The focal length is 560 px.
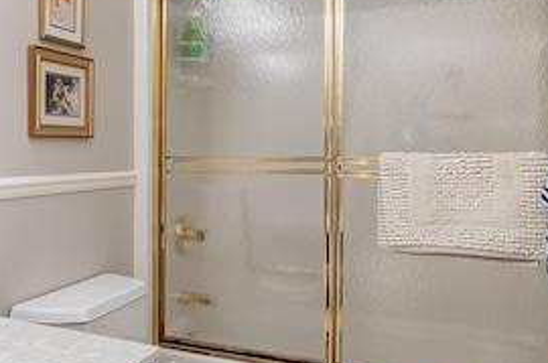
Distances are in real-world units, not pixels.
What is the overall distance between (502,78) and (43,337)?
5.17 feet

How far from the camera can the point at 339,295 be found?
2079 millimetres

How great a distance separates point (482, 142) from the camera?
1.93 m

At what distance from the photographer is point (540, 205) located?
1822mm

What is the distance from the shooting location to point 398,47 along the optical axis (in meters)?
1.99

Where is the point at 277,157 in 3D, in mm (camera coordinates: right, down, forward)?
(-3, -96, 2130)

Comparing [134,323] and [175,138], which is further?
[175,138]

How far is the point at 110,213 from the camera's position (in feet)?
6.55

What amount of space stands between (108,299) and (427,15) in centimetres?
139

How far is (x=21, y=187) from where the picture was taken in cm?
149

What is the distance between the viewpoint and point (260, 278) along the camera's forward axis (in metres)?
2.18

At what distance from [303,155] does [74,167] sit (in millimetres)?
833

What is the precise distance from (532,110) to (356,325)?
90cm

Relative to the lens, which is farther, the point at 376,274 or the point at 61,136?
the point at 376,274

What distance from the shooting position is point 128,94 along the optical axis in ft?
6.93

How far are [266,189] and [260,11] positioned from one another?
685mm

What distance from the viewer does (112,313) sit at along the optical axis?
64.1 inches

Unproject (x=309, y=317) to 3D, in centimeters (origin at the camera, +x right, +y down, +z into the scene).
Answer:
(11, 48, 212)

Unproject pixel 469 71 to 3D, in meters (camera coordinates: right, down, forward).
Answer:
(0.61, -0.36, 1.94)

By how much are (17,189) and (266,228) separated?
99cm

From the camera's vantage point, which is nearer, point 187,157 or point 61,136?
point 61,136
